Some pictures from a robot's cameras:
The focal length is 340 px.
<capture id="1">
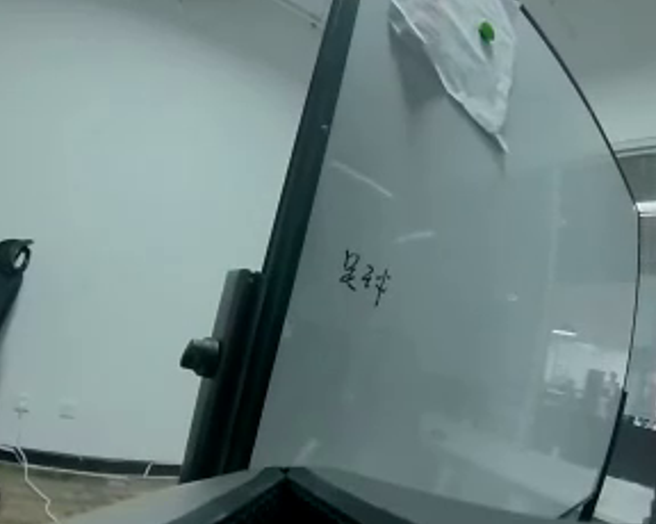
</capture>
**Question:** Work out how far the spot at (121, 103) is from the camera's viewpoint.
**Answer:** 1.7 m from the camera.

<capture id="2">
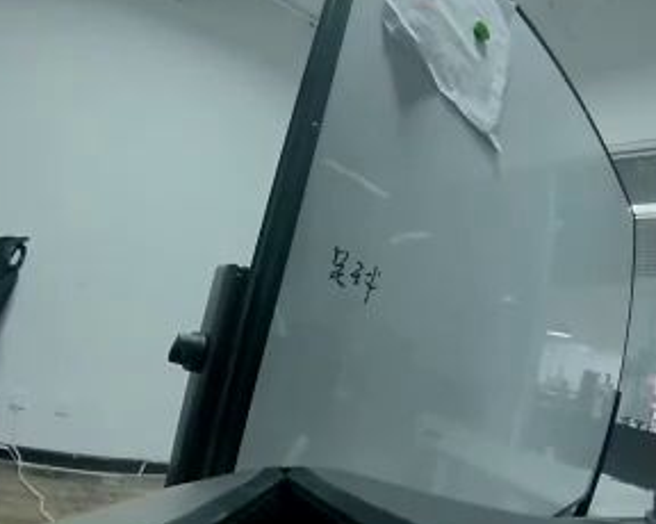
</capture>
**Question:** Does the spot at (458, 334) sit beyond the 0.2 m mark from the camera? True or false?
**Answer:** true

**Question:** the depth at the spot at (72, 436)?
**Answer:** It's about 1.4 m away.

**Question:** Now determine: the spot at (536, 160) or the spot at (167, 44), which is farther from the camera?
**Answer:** The farther one is the spot at (167, 44).

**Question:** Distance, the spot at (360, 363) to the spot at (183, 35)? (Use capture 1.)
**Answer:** That's roughly 2.4 m.

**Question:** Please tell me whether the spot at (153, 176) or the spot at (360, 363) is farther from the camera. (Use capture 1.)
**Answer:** The more distant is the spot at (153, 176).

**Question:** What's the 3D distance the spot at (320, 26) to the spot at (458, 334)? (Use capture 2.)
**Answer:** Roughly 0.3 m.

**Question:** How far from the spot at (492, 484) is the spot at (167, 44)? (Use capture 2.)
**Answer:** Straight line: 2.5 m.

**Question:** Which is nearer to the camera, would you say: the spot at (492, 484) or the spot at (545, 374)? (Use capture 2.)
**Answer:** The spot at (492, 484) is closest.

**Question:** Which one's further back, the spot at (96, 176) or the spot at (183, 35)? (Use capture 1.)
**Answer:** The spot at (183, 35) lies farther out.

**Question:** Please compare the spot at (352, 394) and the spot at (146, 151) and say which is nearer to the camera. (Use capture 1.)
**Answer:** The spot at (352, 394) is nearer the lens.

